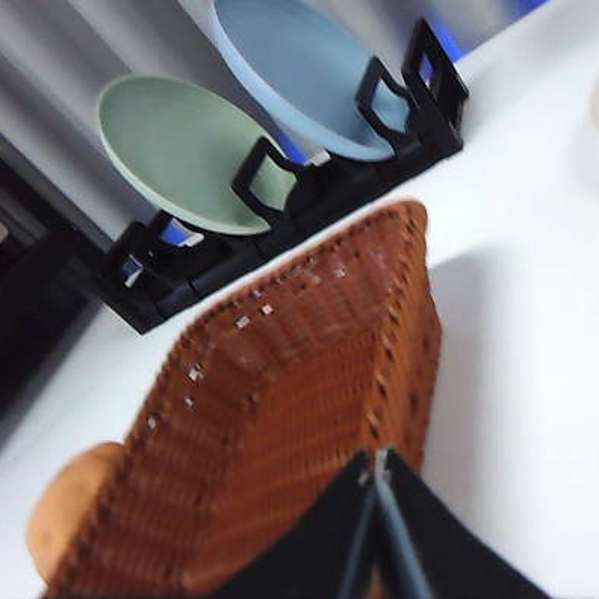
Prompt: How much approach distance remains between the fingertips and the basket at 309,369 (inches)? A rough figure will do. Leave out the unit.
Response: 11

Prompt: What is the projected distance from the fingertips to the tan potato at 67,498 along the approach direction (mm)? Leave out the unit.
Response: 208

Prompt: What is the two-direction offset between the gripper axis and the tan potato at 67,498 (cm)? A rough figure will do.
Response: left: 17 / down: 14

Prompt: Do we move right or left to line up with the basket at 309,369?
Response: left

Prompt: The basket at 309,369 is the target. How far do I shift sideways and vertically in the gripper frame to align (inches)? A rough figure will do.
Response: left: 2 / down: 4

